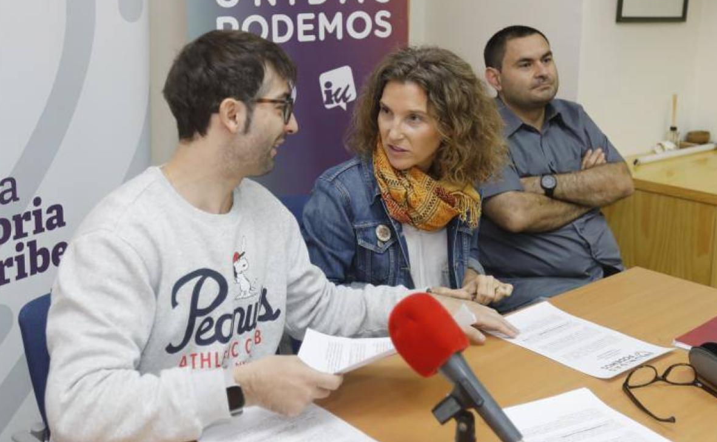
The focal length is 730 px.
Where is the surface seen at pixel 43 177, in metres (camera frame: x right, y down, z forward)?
(-0.86, -0.12, 1.99)

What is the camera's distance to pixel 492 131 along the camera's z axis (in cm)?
200

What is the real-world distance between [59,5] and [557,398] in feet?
5.25

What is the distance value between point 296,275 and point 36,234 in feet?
3.00

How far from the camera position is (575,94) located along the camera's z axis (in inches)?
109

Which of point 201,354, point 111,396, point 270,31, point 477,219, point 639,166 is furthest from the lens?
point 639,166

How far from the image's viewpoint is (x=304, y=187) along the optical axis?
8.69ft

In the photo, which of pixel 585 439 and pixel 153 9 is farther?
pixel 153 9

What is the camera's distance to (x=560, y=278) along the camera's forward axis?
246 cm

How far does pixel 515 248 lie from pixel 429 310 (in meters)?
1.55

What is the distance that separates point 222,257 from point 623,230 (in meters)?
2.09

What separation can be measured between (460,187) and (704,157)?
1.73 metres

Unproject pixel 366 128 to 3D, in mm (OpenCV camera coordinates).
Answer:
(21, -252, 1972)

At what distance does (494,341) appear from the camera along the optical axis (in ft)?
4.85

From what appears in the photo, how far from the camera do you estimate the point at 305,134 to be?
260cm

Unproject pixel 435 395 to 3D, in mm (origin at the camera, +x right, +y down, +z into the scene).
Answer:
(133, 299, 1249)

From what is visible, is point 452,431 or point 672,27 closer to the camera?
point 452,431

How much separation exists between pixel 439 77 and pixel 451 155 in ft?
0.68

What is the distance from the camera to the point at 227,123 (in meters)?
1.29

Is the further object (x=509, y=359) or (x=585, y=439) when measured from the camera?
(x=509, y=359)

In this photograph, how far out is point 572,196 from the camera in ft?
8.00

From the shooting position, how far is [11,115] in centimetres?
189

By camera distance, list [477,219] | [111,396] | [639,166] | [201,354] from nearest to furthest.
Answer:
1. [111,396]
2. [201,354]
3. [477,219]
4. [639,166]
